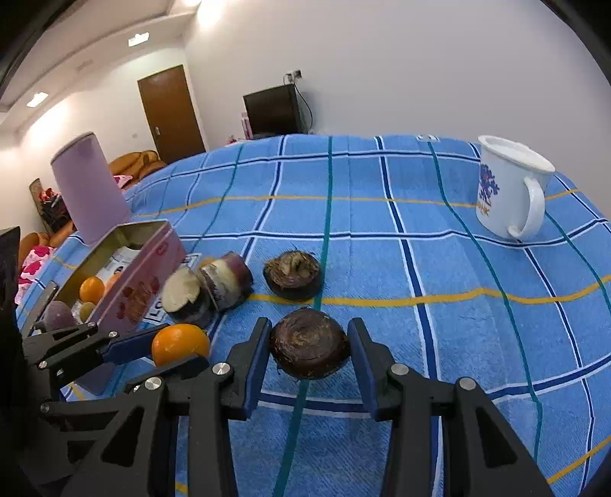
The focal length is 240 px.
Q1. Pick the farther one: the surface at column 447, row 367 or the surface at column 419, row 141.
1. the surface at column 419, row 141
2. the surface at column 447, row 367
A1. 1.

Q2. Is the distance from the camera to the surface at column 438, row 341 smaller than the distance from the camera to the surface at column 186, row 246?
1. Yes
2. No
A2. 1.

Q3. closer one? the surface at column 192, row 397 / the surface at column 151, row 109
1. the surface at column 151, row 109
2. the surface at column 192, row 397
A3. 2.

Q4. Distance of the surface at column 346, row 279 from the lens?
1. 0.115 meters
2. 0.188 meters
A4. 2.

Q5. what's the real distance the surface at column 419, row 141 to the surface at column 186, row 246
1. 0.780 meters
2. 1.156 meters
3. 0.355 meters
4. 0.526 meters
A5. 3.

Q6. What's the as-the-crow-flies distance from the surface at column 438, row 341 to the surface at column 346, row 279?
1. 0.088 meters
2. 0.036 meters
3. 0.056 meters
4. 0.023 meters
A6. 1.

